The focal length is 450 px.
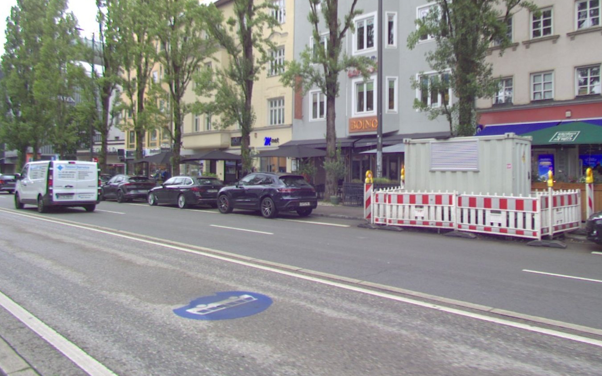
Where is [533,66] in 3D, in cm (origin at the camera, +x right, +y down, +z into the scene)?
(1104, -560, 1989)

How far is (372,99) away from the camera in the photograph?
25909mm

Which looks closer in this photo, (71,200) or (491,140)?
(71,200)

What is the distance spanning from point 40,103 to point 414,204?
53566 millimetres

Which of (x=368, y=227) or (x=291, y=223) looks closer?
(x=368, y=227)

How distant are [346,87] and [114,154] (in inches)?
1672

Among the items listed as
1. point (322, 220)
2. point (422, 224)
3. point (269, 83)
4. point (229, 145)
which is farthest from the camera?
point (229, 145)

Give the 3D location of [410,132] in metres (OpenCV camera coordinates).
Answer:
(6.30, -3.06, 24.91)

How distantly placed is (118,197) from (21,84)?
39.2 meters

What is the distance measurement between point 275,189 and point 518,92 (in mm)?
13183

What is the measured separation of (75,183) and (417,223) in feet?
40.5

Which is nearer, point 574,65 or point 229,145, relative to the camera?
point 574,65

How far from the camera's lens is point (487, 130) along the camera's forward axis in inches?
823

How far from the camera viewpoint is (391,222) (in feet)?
40.9

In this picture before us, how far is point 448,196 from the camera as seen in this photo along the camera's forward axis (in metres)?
11.2

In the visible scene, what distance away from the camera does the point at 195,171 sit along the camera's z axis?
42.6 m

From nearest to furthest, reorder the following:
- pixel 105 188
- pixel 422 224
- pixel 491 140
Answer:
pixel 422 224
pixel 105 188
pixel 491 140

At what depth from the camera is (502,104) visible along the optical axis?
23180 mm

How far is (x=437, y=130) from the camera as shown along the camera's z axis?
23649mm

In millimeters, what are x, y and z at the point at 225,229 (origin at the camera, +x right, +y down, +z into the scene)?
(-2075, 1105, 12737)

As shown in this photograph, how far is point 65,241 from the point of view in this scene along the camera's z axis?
373 inches

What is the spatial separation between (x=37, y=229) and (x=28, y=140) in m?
49.2

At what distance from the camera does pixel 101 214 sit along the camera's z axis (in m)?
18.0
